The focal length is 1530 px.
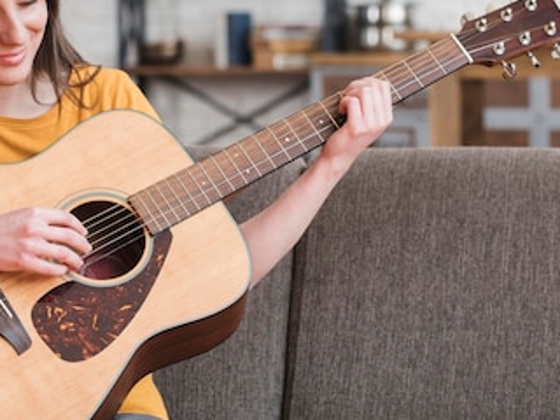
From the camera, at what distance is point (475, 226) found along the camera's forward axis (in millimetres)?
2192

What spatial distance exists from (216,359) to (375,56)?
408cm

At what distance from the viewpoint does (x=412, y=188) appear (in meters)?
2.23

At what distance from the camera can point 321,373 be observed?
2.20 m

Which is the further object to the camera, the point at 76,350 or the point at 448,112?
the point at 448,112

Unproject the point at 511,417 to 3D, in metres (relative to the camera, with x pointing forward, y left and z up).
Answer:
(2.12, -0.32, -0.29)

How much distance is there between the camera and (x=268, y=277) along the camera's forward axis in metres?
2.26

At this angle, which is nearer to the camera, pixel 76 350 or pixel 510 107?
pixel 76 350

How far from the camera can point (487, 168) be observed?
7.30 ft

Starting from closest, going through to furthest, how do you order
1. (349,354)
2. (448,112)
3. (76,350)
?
(76,350), (349,354), (448,112)

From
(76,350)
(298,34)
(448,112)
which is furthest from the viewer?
(298,34)

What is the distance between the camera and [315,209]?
201 centimetres

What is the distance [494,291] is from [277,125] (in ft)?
1.39

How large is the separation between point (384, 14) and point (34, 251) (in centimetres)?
466

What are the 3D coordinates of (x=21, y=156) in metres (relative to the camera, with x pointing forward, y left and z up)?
(2.04, 0.35, 0.07)

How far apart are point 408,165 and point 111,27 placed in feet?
15.4

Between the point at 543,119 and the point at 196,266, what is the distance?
4.23m

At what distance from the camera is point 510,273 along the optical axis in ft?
7.11

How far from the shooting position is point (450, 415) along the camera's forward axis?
214 centimetres

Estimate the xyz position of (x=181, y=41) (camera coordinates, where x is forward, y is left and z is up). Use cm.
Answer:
(667, 43, 74)

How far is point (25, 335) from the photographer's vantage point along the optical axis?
5.85 feet

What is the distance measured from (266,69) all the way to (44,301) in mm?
4680
